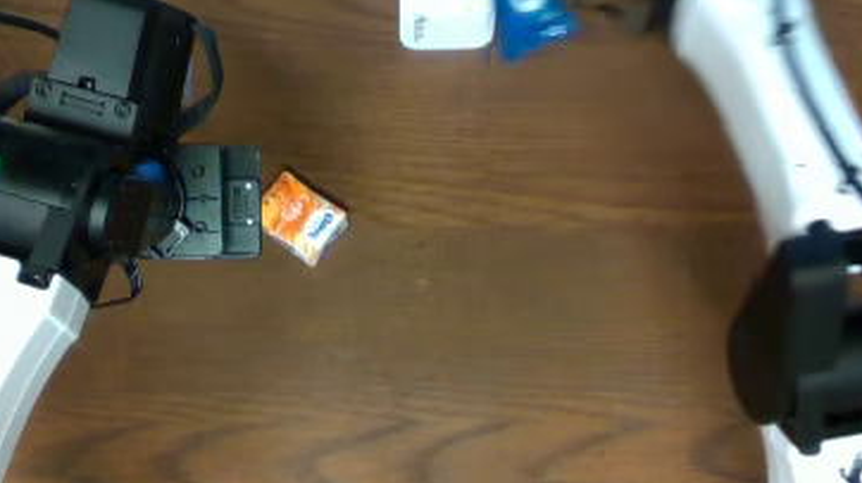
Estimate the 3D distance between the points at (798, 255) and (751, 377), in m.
0.095
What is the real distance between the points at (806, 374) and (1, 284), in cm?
39.0
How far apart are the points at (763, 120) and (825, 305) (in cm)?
11.0
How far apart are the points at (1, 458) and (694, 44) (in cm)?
44.4
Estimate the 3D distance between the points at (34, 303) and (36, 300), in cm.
0.1
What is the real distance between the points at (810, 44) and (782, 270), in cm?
14.1
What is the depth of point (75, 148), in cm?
44.1
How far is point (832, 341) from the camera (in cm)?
54.2
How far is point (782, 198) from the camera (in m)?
0.563
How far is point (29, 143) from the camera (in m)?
0.439
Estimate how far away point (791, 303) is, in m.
0.527
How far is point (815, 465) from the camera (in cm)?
59.1
